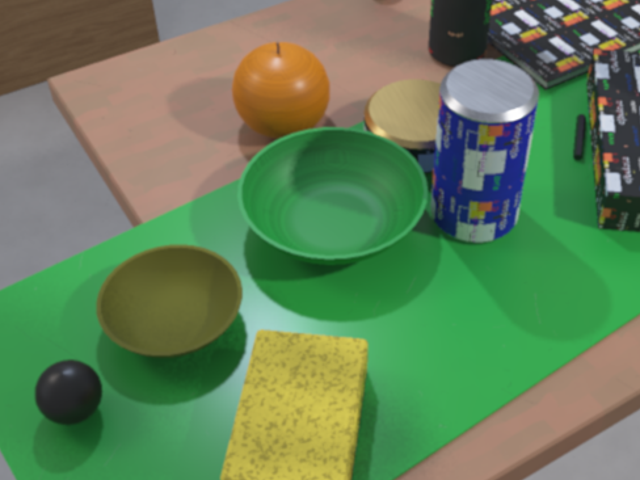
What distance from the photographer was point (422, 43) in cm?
87.7

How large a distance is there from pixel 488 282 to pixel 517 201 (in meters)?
0.06

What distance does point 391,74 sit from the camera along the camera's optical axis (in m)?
0.85

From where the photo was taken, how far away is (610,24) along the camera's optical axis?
874 millimetres

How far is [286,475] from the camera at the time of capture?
0.54 meters

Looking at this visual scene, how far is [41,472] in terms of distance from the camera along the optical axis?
0.58m

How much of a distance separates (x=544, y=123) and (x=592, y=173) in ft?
0.22

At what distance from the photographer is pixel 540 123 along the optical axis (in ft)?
2.60

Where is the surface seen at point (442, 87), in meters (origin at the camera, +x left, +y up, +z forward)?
(-0.082, 0.102, 0.637)

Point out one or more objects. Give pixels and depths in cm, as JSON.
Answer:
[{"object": "box", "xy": [624, 143], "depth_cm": 71.7}, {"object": "bowl", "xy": [169, 300], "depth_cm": 66.8}]

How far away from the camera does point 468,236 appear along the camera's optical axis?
693 millimetres

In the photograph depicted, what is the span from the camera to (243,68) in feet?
2.47

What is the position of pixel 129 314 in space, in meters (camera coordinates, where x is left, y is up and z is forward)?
(0.128, -0.050, 0.658)
